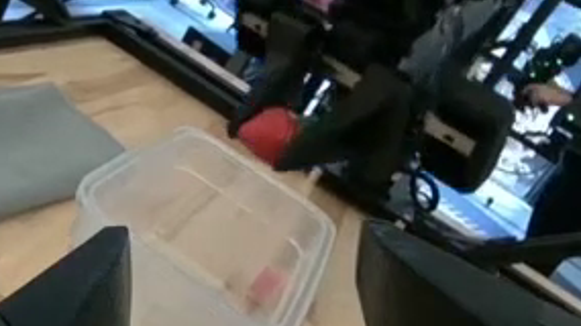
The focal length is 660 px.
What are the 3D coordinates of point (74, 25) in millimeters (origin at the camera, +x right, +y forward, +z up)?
(-243, 709, 155)

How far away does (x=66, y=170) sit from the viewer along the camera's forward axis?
44.7 cm

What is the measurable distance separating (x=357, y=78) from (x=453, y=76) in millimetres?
55

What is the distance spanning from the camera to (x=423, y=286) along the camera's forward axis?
8.6 cm

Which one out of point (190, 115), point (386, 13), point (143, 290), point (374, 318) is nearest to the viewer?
point (374, 318)

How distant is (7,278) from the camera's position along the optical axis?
0.34 meters

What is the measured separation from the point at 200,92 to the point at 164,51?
8.6 cm

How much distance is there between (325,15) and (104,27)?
1.518 ft

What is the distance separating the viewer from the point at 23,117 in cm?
46.4

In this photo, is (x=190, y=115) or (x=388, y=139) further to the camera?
(x=190, y=115)

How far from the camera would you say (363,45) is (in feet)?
1.26

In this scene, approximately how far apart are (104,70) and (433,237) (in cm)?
40.7

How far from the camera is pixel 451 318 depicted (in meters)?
0.08

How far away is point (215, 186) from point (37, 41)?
32.1cm

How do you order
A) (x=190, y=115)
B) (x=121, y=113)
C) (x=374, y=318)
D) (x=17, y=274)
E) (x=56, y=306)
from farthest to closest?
(x=190, y=115) > (x=121, y=113) > (x=17, y=274) > (x=374, y=318) > (x=56, y=306)

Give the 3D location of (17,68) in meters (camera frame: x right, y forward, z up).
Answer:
(-0.249, 0.569, 0.087)

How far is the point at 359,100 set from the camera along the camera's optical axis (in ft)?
1.19

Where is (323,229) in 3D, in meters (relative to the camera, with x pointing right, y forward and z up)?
(0.018, 0.426, -0.041)

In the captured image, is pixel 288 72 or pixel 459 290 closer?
pixel 459 290

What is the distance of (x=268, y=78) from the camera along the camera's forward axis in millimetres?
381

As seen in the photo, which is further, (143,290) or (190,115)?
(190,115)

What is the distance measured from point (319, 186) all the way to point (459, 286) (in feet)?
2.19

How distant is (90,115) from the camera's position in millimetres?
575
